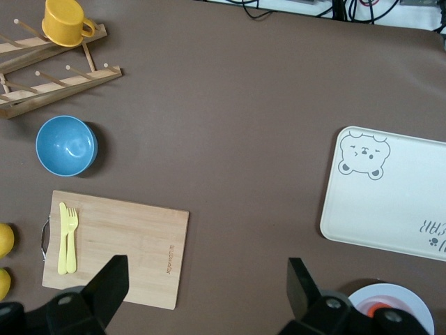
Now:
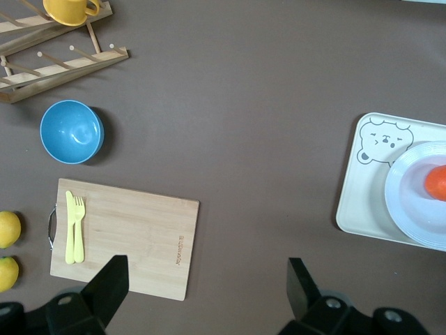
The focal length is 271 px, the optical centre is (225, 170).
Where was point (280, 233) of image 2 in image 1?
[267, 241]
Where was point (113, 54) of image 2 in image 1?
[107, 72]
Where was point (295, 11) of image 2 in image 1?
[277, 33]
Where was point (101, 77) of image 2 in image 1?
[95, 93]
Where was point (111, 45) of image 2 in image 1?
[105, 64]
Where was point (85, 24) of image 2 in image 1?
[81, 45]
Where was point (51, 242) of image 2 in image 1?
[44, 253]
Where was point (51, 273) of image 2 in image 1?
[43, 284]
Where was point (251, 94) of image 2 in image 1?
[237, 109]
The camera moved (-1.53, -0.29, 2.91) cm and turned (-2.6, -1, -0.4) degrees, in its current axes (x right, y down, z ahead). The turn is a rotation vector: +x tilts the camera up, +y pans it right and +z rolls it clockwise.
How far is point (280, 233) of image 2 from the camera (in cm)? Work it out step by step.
Match in image 1: (267, 241)
Lens distortion: small
Without the rotation = (267, 241) rotated by (2.6, 1, 0.4) degrees = (271, 228)
Disparity in x = 271 - 280 = -9 px, too small to triangulate
Depth by eye ≈ 61.3 cm
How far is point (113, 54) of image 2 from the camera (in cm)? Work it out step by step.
Match in image 1: (107, 72)
Lens distortion: small
Without the rotation = (107, 72) rotated by (2.6, 1, 0.4) degrees = (111, 58)
Disparity in y = 58 - 54 = 4 px, too small to triangulate
Depth by eye ≈ 57.9 cm
